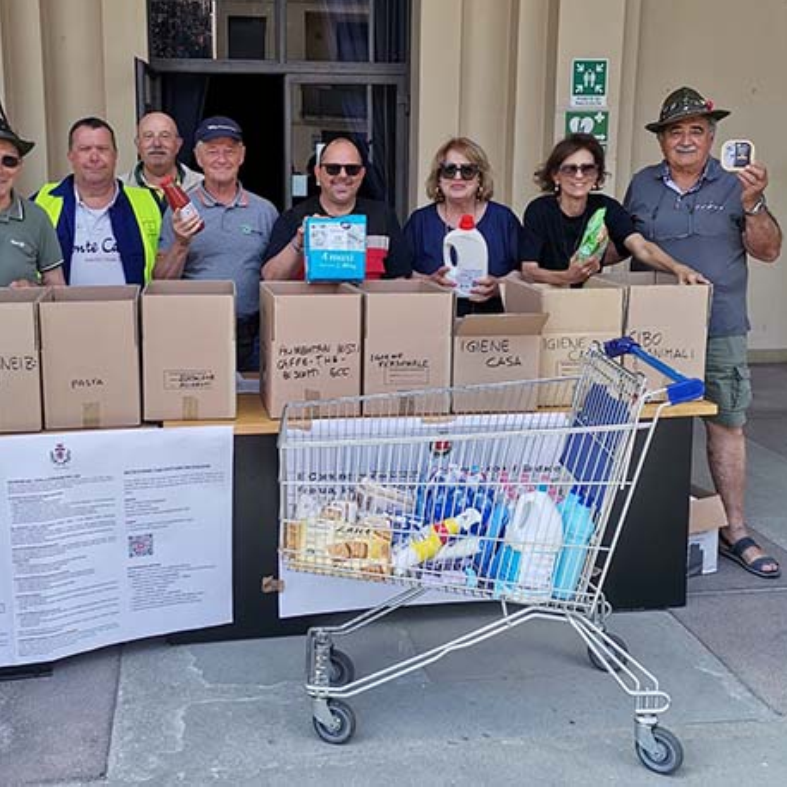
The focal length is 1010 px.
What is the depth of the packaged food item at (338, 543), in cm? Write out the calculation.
Opposite edges: (285, 546), (392, 547)
Real size ≈ 26.5 cm
Apparent size = √((392 - 285)² + (547 - 546)²) = 107 px
Depth = focal length · real size / apparent size = 1010 · 26.5 / 107 = 250.1 cm
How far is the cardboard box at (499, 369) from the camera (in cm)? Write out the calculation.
Opposite edges: (499, 313), (499, 412)
Real size ≈ 30.3 cm
Apparent size = 412 - 313 = 99 px
Depth = focal length · real size / apparent size = 1010 · 30.3 / 99 = 309.1 cm
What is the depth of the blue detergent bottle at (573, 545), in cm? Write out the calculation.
Opposite edges: (577, 494), (568, 600)
Real size ≈ 26.3 cm
Apparent size = √((577 - 568)² + (600 - 494)²) = 106 px
Depth = focal length · real size / apparent size = 1010 · 26.3 / 106 = 250.6 cm
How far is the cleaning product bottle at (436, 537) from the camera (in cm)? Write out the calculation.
Opposite edges: (394, 572), (474, 508)
Real size ≈ 25.1 cm
Apparent size = √((474 - 394)² + (572 - 508)²) = 102 px
Depth = focal length · real size / apparent size = 1010 · 25.1 / 102 = 248.5 cm
